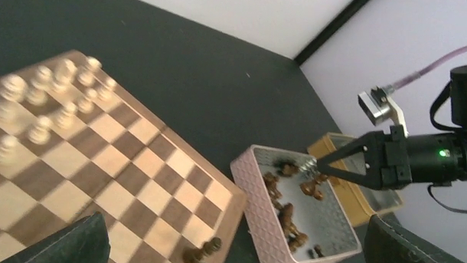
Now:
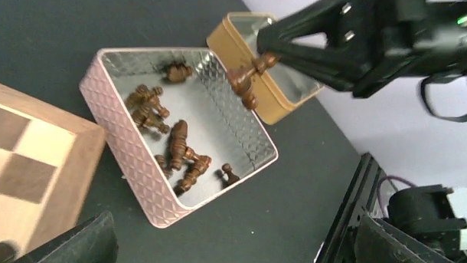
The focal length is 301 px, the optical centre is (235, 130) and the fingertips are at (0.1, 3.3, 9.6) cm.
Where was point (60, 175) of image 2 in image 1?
[223, 216]
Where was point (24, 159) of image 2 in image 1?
[208, 201]
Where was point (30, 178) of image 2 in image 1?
[210, 212]
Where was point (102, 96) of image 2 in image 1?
[248, 174]
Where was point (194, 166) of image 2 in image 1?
[295, 239]
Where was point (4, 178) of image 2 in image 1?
[200, 208]
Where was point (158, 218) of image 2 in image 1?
out of view
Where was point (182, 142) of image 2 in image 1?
[289, 218]
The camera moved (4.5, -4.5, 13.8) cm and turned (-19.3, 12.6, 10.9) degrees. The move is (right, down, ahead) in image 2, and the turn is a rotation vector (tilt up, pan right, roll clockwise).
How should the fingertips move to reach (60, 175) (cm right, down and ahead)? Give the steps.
In image 1: (223, 216)
Lens distortion: small
Without the rotation = (223, 216) rotated by (19.3, -12.6, -10.9) degrees = (164, 121)
Disparity in x = 164 - 60 = 104 px
Pixels from centre = 164 - 235 = -71 px
Depth = (focal length * move right - pixels from centre * move ahead) / disparity = (301 * 4.5 - (-71) * 13.8) / 104 = (1354.5 - (-979.8)) / 104 = 2334.3 / 104 = 22.4 cm
Right of the camera ≈ -13.2 cm
Down from the camera ≈ 3.4 cm
Offset = (right, down, depth) - fingertips = (-13.2, 3.4, 22.4) - (0.1, 3.3, 9.6) = (-13.3, 0.1, 12.8) cm
Between the fingers? no
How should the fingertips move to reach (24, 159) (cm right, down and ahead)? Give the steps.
In image 1: (208, 201)
Lens distortion: small
Without the rotation = (208, 201) rotated by (19.3, -12.6, -10.9) degrees = (145, 110)
Disparity in x = 145 - 24 = 121 px
Pixels from centre = 145 - 235 = -90 px
Depth = (focal length * move right - pixels from centre * move ahead) / disparity = (301 * 4.5 - (-90) * 13.8) / 121 = (1354.5 - (-1242)) / 121 = 2596.5 / 121 = 21.5 cm
Right of the camera ≈ -15.3 cm
Down from the camera ≈ 2.1 cm
Offset = (right, down, depth) - fingertips = (-15.3, 2.1, 21.5) - (0.1, 3.3, 9.6) = (-15.4, -1.2, 11.9) cm
Between the fingers? no
